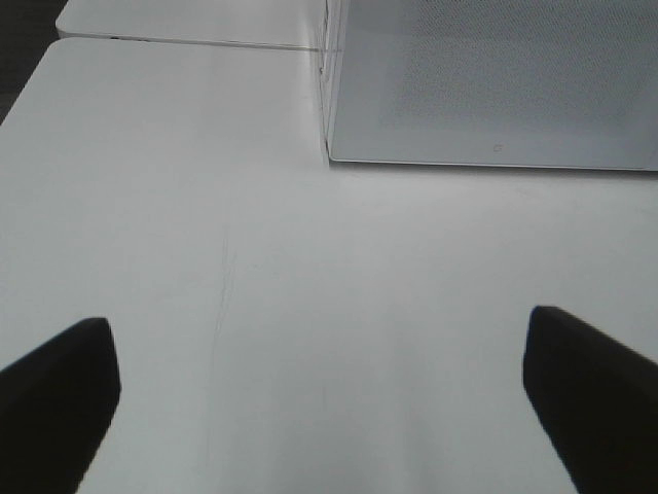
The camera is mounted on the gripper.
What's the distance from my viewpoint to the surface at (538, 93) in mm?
about 471 mm
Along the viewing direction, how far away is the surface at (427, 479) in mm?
about 340 mm
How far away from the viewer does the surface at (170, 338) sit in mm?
about 398 mm
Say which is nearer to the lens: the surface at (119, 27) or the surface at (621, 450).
the surface at (621, 450)
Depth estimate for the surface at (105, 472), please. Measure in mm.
about 331 mm
